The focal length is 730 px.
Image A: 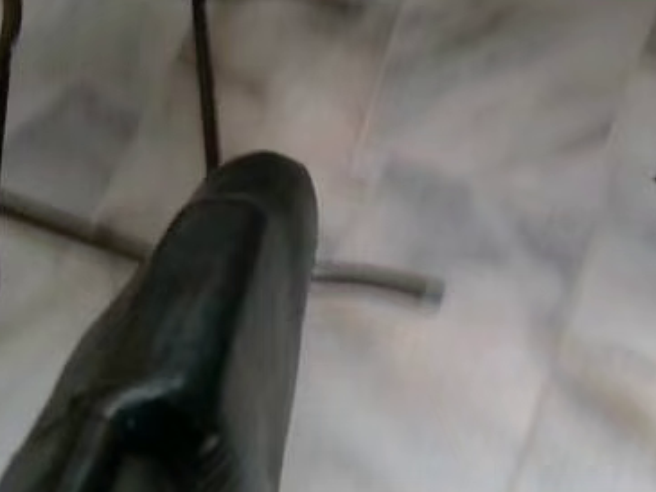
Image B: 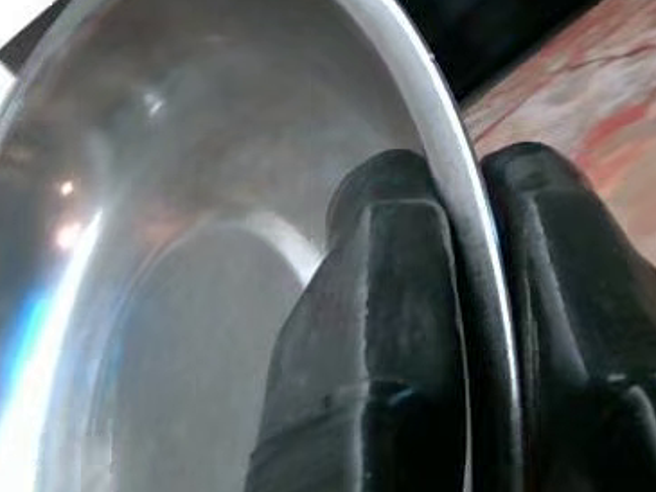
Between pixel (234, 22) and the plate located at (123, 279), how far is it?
8.1 centimeters
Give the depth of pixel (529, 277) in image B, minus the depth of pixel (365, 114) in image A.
-93.1 centimeters
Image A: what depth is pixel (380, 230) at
89.9 centimeters
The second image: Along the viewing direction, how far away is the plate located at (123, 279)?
19.4 centimeters
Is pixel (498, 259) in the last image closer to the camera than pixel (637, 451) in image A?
yes
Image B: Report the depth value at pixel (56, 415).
20.5 centimeters
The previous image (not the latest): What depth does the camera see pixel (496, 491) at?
72.0 centimeters
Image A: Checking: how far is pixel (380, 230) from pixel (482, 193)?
13.6 centimeters
